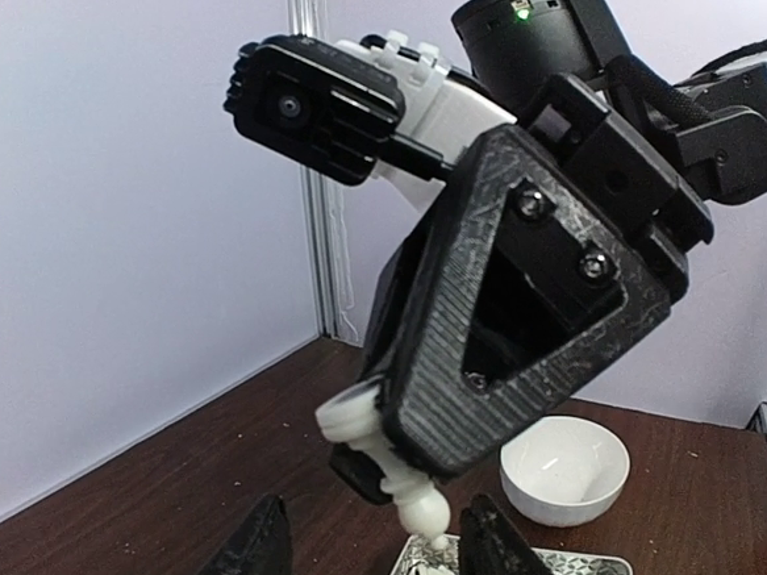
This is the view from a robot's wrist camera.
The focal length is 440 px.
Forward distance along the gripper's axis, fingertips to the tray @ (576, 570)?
approximately 87 millimetres
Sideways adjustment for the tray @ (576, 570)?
right 150 millimetres
